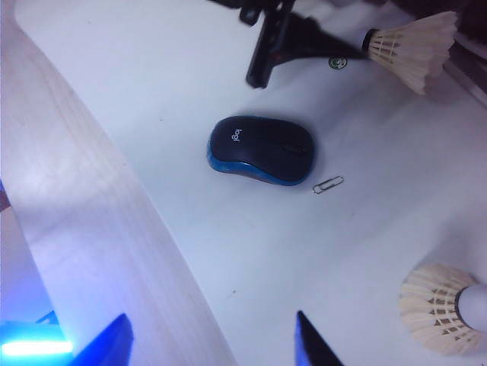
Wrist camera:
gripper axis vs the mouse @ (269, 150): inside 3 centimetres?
No.
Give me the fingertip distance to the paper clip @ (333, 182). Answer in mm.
Distance is 232 millimetres.
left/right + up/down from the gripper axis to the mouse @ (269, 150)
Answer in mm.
Shift 23 millimetres right and 48 millimetres down.
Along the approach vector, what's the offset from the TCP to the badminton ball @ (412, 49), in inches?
Still 9.6 inches.
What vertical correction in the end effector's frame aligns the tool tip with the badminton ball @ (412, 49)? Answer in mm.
You'd move 24 millimetres up.
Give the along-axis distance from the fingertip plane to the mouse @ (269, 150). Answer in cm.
Something like 20.1 centimetres.
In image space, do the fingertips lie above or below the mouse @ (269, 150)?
In the photo, the fingertips are below the mouse @ (269, 150).
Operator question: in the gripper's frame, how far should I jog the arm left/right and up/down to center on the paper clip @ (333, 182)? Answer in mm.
You'd move 81 millimetres right and 80 millimetres down.
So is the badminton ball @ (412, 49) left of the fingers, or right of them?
The answer is right.
